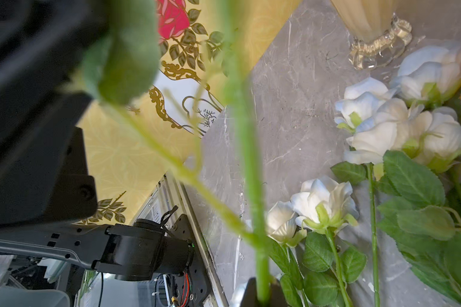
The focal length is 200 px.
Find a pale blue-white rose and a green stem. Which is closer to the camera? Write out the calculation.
Pale blue-white rose: at (324, 204), depth: about 24.0 cm
Green stem: at (377, 306), depth: about 21.2 cm
Comparison: 21.2 < 24.0
Answer: green stem
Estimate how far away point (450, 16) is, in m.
0.286
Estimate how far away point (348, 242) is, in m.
0.245
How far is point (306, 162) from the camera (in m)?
0.338
